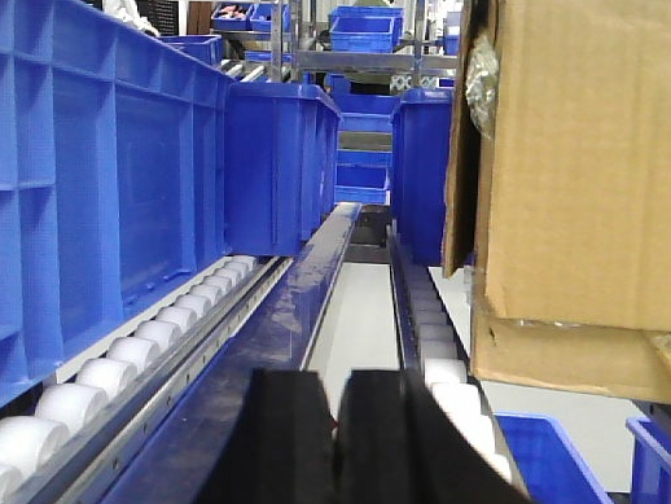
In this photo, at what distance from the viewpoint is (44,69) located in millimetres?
278

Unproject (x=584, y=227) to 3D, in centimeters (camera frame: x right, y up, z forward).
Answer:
(11.4, 1.1, 29.6)

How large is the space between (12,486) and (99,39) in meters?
0.208

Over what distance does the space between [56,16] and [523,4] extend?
20.5 centimetres

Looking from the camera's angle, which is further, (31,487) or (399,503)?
(31,487)

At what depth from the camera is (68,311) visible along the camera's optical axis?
1.017 ft

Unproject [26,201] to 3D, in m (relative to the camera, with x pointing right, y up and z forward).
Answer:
(-0.131, 0.022, 0.275)

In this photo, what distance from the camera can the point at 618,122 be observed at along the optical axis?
0.288 m

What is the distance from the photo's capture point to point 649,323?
0.298 metres

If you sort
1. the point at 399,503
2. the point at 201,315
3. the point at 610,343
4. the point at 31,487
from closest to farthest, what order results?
1. the point at 399,503
2. the point at 31,487
3. the point at 610,343
4. the point at 201,315

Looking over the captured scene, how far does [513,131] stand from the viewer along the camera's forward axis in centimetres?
29.6

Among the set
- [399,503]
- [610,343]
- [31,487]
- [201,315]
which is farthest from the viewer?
[201,315]

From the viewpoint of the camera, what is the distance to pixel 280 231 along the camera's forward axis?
0.649 metres

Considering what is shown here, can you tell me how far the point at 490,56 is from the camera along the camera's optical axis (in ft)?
1.018

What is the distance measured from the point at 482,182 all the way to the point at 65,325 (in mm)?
215

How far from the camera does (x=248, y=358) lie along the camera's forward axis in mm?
322

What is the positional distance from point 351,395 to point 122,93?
12.26 inches

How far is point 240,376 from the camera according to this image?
0.301m

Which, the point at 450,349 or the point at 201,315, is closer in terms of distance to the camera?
the point at 450,349

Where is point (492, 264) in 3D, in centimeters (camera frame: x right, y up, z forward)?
(7.4, -0.6, 30.3)

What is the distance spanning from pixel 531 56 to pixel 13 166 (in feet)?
0.748

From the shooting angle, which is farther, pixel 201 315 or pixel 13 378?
pixel 201 315

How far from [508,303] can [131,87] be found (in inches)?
9.64
